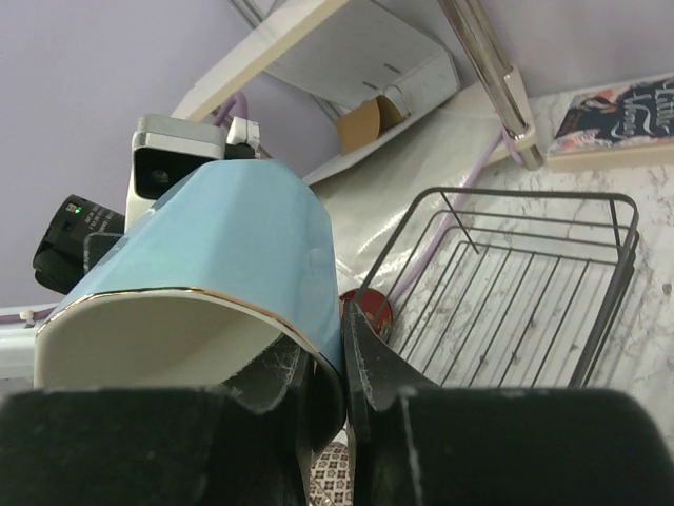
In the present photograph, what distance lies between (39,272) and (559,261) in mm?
503

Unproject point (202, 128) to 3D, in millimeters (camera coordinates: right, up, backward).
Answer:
(-67, 63, -207)

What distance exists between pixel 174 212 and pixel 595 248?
481mm

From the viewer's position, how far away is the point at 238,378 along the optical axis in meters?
0.081

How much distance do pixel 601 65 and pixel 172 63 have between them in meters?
0.730

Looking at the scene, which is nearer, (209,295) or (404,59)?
(209,295)

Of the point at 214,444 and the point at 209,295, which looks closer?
the point at 214,444

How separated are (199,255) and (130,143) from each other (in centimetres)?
77.9

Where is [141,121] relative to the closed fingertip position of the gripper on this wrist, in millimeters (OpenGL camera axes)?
(-91, 84, -47)

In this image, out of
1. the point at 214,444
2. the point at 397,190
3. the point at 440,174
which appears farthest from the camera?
the point at 397,190

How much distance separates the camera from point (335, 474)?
38.4 cm

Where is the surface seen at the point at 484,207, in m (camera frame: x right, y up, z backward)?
(0.220, 0.069, -0.604)

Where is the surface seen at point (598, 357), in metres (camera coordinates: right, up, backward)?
(0.253, -0.100, -0.392)

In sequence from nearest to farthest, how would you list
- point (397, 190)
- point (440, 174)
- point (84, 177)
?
point (440, 174) → point (397, 190) → point (84, 177)

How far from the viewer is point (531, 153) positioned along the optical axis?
1.847 ft

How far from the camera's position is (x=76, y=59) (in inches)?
27.57

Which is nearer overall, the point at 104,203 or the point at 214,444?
the point at 214,444

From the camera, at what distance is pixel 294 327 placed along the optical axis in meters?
0.096

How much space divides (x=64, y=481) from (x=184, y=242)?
3.02 inches

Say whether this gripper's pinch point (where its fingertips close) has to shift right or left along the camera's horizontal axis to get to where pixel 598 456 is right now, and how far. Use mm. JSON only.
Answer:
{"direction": "right", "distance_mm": 22}

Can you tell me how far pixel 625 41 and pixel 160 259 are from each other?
66.8 cm

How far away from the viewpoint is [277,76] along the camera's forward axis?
885mm

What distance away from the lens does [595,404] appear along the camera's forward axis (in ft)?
0.112

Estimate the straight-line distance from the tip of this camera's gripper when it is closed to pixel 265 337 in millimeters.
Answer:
28

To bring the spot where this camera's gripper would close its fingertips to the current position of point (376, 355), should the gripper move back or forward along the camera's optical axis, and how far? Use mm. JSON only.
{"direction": "back", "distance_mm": 55}

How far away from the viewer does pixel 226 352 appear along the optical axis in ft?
0.511

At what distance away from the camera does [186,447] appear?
0.105ft
